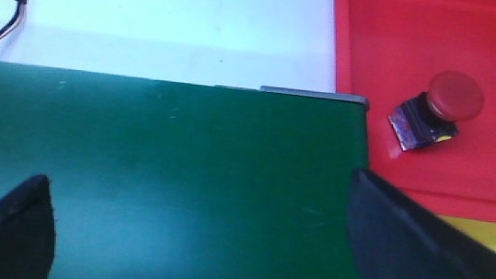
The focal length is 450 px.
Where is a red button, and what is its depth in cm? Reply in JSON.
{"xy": [455, 98], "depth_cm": 32.0}
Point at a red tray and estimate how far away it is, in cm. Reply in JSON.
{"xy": [415, 10], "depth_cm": 44.5}
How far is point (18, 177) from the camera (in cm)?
29.0
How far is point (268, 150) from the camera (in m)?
0.305
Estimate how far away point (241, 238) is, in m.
0.282
